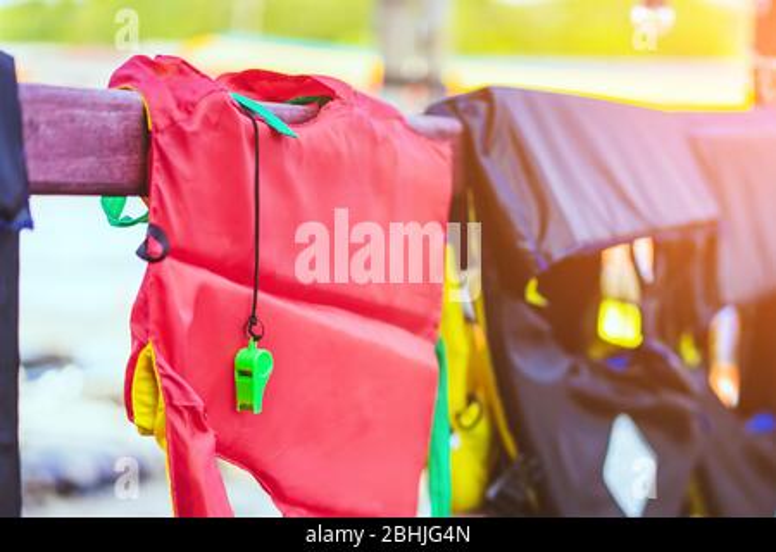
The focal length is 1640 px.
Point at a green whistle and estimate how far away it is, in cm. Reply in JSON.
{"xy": [252, 376], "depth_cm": 127.7}
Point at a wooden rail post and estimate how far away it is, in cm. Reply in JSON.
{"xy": [116, 137], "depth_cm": 125.1}
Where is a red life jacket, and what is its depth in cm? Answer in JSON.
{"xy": [311, 326], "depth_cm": 136.5}
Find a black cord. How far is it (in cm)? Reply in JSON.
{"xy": [256, 242], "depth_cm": 131.2}
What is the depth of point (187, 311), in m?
1.250
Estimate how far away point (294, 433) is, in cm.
135.4
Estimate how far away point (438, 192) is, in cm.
152.2
